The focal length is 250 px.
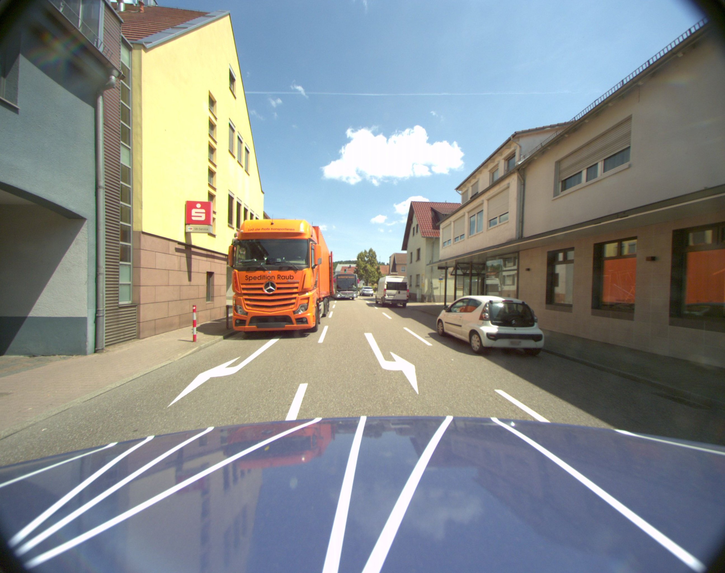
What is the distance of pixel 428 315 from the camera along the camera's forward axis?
54.7 feet

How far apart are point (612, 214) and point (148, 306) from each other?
13.4 meters

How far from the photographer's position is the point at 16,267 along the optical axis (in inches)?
208

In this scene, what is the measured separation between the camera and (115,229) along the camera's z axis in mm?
6292

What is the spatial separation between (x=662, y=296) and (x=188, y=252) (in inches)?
541

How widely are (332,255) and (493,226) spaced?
30.6 ft

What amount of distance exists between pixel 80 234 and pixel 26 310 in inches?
76.0

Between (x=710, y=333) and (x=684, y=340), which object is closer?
(x=710, y=333)

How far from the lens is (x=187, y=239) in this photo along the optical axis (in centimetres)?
903

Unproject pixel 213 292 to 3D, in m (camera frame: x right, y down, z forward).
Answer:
(-6.53, 0.13, 11.03)

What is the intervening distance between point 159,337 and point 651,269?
1344 cm

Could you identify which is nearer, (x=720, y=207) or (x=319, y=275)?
(x=720, y=207)

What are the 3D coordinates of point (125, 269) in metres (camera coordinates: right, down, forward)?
(-6.30, -0.53, 6.72)

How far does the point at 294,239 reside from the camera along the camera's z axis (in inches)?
311

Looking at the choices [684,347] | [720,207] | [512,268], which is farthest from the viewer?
[512,268]

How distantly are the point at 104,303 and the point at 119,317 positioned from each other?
0.60 metres

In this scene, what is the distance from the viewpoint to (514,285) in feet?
38.1

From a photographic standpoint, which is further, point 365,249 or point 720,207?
point 365,249

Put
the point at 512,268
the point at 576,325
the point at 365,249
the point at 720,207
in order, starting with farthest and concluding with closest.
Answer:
1. the point at 365,249
2. the point at 512,268
3. the point at 576,325
4. the point at 720,207

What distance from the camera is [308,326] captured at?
780 cm

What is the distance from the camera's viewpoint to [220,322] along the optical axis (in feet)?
37.2

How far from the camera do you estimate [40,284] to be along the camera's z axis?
533 cm

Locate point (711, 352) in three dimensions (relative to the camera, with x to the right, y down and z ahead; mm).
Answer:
(6921, 1264, 5068)
